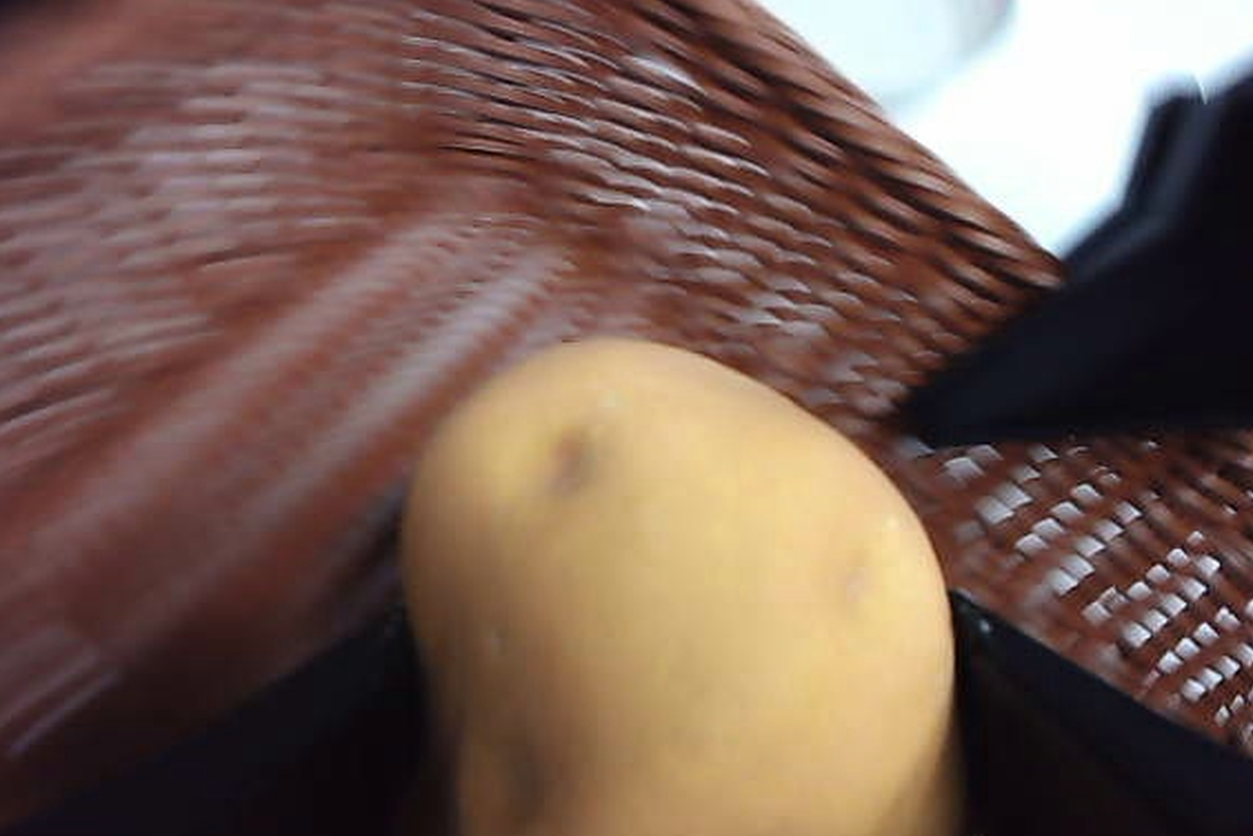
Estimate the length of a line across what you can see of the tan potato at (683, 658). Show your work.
Real span ≈ 5.5 cm
Endpoints: (429, 689), (952, 626)
Apparent span = √((952 - 429)² + (689 - 626)²) = 527 px
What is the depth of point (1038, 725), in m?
0.101
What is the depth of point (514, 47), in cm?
23.9
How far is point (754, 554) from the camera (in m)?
0.096
